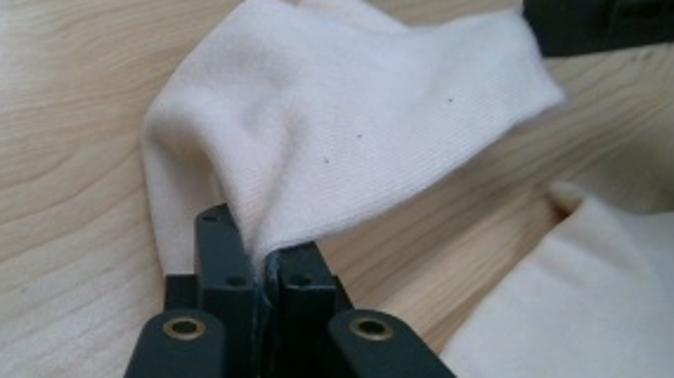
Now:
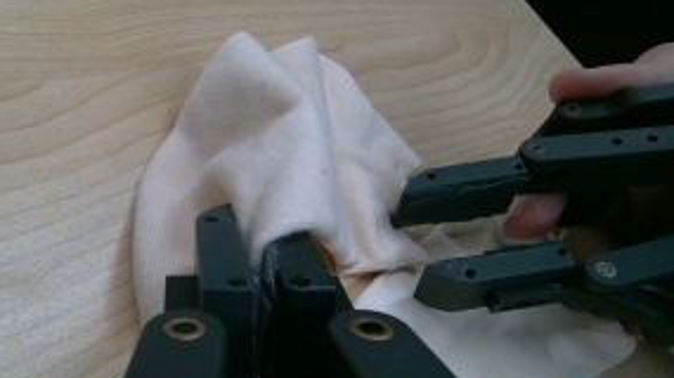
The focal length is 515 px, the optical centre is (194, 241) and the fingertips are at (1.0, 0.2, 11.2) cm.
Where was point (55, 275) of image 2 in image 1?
[94, 360]
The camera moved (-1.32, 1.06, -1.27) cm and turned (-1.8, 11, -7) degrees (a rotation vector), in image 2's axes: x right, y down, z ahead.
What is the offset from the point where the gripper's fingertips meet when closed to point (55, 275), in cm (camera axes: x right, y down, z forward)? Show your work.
In image 1: (94, 360)
Lens distortion: small
Without the rotation = (94, 360) rotated by (1.8, -11, 7) degrees = (-27, 330)
Parallax in x = -27 - 55 = -82 px
Pixels from centre = -27 - 194 = -221 px
Depth = (focal length · move right - pixels from centre · move ahead) / parallax = (515 · (-1.32) - (-221) · (-1.27)) / (-82) = (-679.8 - 280.67) / (-82) = -960.47 / (-82) = 11.7 cm
Right of the camera = (x - centre x) · depth / focal length = (55 - 194) · 11.7 / 515 = -3.2 cm
Down from the camera = (y - centre y) · depth / focal length = (275 - 241) · 11.7 / 515 = 0.8 cm
From the fingertips = (right, down, depth) - fingertips = (-3.2, 0.8, 11.7) - (1.0, 0.2, 11.2) = (-4.2, 0.6, 0.5) cm
Between the fingers? maybe
